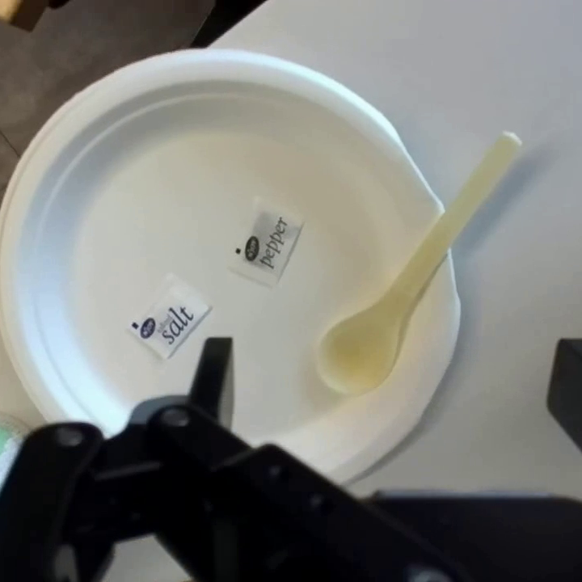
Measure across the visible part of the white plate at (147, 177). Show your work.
Physical span ≈ 21.9 cm
Edges: (2, 207), (460, 300)
Span in pixels = √((460 - 2)² + (300 - 207)²) = 467 px
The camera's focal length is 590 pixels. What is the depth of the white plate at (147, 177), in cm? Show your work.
Depth = focal length × physical span / span in pixels = 590 × 21.9 / 467 = 27.7 cm
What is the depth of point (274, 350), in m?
0.305
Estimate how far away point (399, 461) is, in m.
0.318
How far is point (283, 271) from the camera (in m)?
0.294
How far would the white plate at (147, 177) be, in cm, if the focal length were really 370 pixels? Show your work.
Depth = focal length × physical span / span in pixels = 370 × 21.9 / 467 = 17.4 cm
